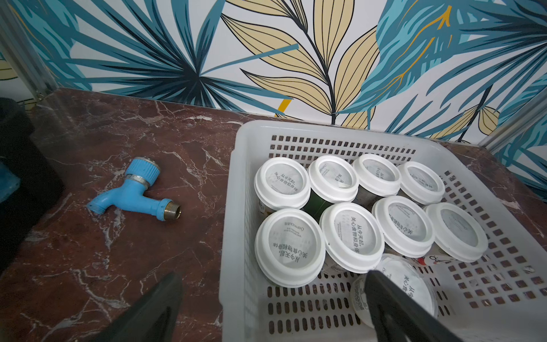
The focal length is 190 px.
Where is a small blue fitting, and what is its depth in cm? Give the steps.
Location: (126, 197)
Endpoints: (133, 211), (138, 157)
Size in pixels = √((138 − 133)² + (211 − 157)²) = 54 px
Real size ≈ 7.0 cm
Depth = focal length × real size ÷ size in pixels = 190 × 7.0 ÷ 54 = 24.6 cm
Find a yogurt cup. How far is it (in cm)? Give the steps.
Location: (289, 241)
Endpoints: (254, 247), (325, 247)
Size in pixels = 325 − 254 = 71 px
Real size ≈ 6.8 cm
Depth = focal length × real size ÷ size in pixels = 190 × 6.8 ÷ 71 = 18.2 cm
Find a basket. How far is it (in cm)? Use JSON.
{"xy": [491, 292], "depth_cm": 24.0}
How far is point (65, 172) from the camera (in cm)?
28.0
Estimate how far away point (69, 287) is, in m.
0.201
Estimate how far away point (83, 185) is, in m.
0.272
